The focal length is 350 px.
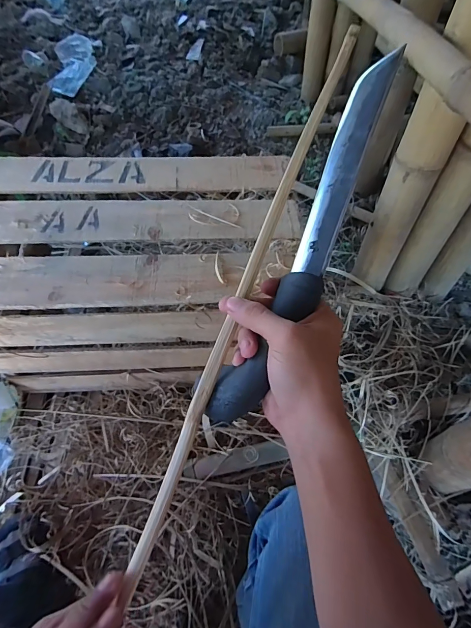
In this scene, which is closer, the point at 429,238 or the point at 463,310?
the point at 429,238

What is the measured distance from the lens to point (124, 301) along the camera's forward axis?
52.2 cm

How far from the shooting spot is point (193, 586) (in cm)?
61.5

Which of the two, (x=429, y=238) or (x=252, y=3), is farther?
(x=252, y=3)

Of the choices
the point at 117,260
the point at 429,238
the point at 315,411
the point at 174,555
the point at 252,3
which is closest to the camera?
the point at 315,411

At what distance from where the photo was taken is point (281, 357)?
24.9cm

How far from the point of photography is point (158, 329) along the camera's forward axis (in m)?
0.571

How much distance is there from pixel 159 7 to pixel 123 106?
2.901 ft

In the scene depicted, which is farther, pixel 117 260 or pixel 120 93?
pixel 120 93

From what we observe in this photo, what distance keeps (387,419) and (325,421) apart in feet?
1.624

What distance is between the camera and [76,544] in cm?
64.7

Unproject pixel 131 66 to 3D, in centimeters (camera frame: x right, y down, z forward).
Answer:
(-44.7, -106.4, 152.7)

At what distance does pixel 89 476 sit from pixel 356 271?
29.83 inches

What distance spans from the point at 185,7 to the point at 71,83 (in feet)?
2.871

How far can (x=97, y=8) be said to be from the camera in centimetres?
177.6

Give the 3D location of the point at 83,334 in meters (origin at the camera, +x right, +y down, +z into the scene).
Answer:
(-0.248, 0.034, 0.577)

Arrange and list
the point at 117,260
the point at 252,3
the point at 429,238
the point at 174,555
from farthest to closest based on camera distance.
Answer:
1. the point at 252,3
2. the point at 429,238
3. the point at 174,555
4. the point at 117,260

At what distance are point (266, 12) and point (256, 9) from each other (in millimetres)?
64

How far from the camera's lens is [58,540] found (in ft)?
2.087

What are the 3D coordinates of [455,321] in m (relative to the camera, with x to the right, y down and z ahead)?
(0.559, 0.019, 0.900)

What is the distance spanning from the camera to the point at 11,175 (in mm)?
650

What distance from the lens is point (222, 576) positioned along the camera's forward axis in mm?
626

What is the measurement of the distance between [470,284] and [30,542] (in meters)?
1.206
